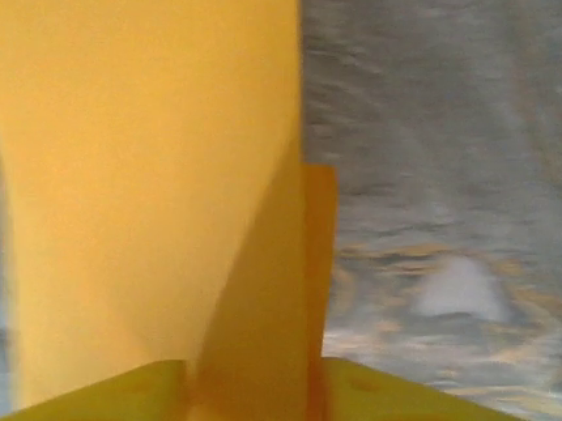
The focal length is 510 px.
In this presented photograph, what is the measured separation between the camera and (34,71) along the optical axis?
0.394 ft

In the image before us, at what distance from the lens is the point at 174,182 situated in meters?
0.12

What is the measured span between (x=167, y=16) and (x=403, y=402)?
0.295 ft

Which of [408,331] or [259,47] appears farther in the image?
[408,331]

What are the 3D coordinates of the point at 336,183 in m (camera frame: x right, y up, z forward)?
(0.013, 0.007, 0.127)

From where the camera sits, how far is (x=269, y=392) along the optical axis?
10.2cm

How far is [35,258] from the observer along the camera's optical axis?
0.437 ft

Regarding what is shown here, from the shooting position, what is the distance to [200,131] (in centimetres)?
11.3

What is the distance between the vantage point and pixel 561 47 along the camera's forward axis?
0.376ft

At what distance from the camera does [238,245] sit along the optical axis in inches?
4.39

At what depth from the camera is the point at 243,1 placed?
10.8 centimetres

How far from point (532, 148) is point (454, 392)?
0.223 feet

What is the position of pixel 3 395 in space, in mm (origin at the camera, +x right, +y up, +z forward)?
(-87, -58, 155)

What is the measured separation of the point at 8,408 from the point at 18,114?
9.5cm

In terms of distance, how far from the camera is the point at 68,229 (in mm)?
127

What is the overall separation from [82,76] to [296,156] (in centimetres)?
5.5

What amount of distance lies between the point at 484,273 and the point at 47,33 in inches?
4.81

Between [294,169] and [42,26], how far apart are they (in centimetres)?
7.0

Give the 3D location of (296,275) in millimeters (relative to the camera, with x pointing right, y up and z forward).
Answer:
(3, -13, 105)
